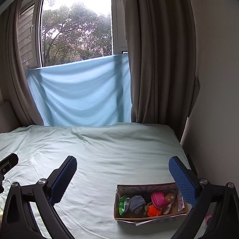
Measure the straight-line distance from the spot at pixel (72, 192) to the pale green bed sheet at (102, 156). 326 mm.
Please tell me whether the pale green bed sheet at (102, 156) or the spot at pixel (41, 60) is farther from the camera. The spot at pixel (41, 60).
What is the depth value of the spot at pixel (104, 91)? 1110 mm.
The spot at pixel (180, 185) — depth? 80 mm.
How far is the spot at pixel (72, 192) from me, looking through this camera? 510 mm.
